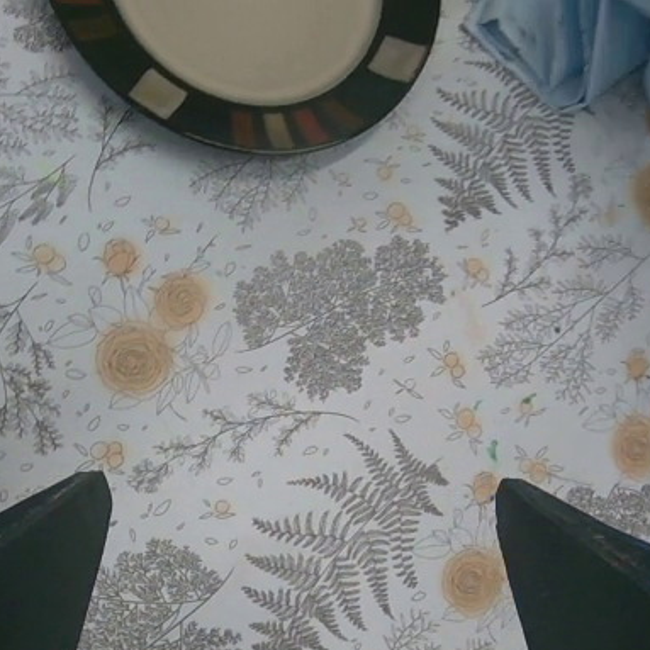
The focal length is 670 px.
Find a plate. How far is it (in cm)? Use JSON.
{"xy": [245, 73], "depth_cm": 36.8}
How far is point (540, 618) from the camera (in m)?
0.122
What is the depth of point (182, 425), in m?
0.362
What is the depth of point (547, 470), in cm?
41.9
